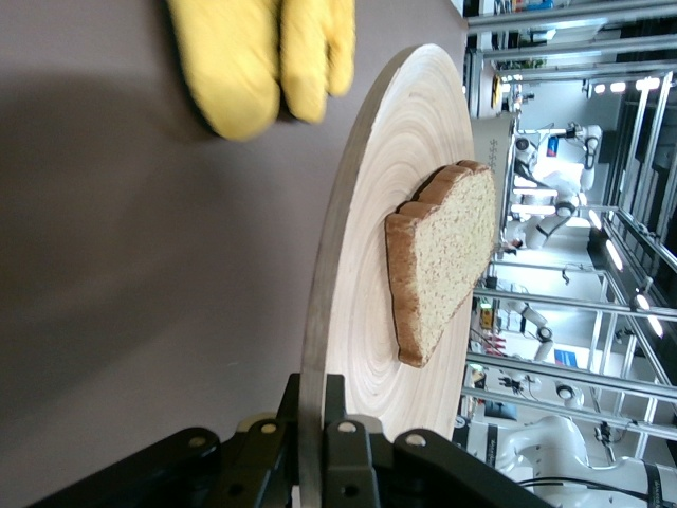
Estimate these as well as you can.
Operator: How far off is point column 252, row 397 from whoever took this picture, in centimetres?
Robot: 34.2 centimetres.
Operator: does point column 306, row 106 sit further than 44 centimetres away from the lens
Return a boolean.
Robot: False
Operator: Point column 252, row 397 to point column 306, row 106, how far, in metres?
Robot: 0.246 metres.
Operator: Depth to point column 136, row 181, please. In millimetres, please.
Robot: 218 millimetres.
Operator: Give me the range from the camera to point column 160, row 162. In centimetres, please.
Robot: 23.1 centimetres.
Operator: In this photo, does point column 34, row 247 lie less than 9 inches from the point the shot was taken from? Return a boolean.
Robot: True
